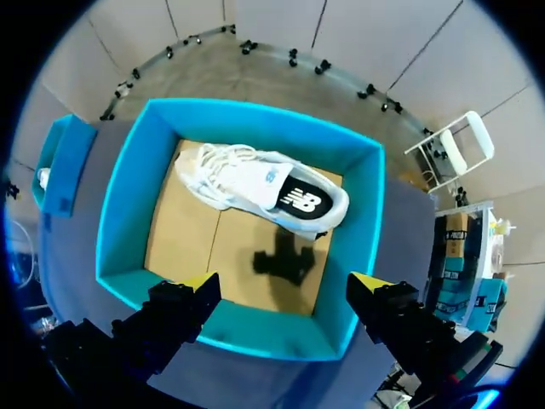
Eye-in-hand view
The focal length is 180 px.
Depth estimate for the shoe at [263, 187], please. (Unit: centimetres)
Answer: 20.9
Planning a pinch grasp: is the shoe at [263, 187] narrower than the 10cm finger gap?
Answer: Yes
